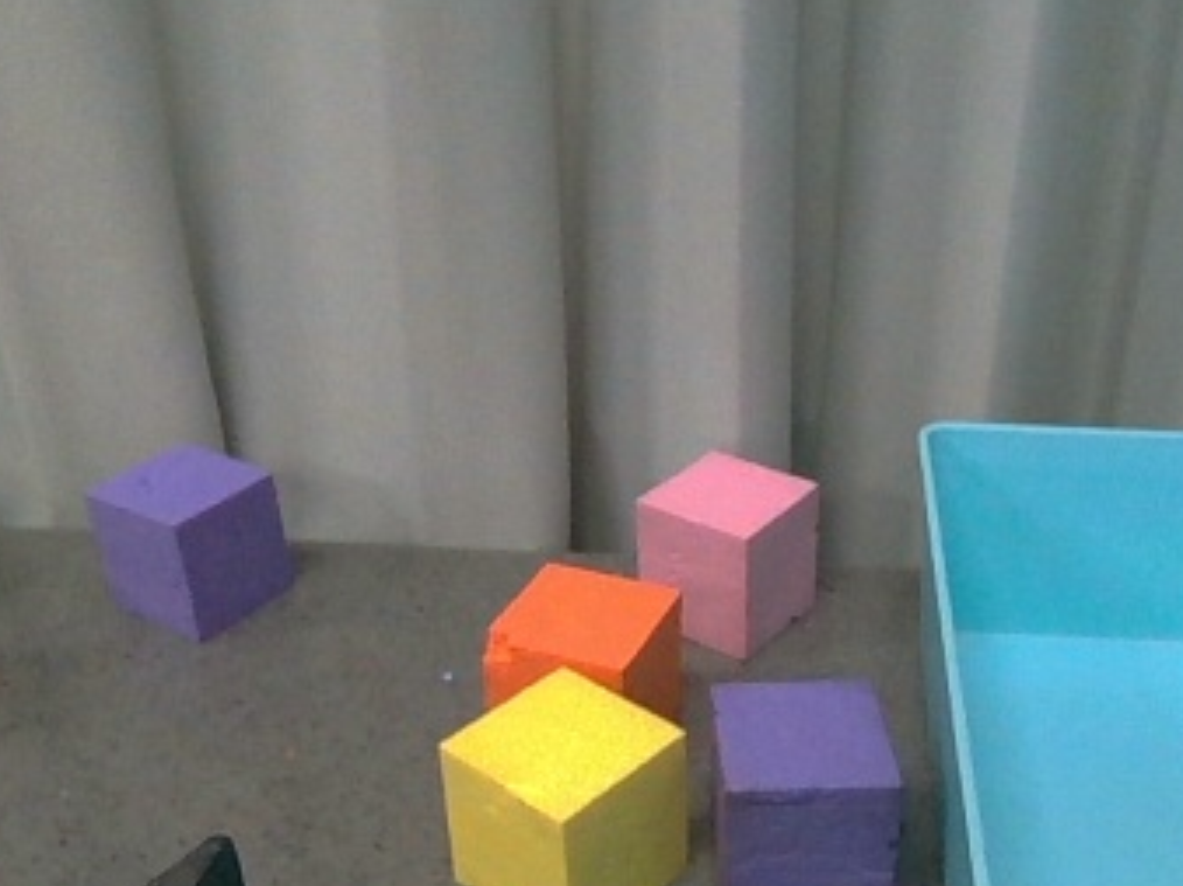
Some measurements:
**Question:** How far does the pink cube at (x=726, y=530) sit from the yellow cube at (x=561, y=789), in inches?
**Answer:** 7.3 inches

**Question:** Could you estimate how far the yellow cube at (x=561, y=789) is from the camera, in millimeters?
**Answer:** 448 millimeters

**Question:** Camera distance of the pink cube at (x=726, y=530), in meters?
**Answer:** 0.600 meters

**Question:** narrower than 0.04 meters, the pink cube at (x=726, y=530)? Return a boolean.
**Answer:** false

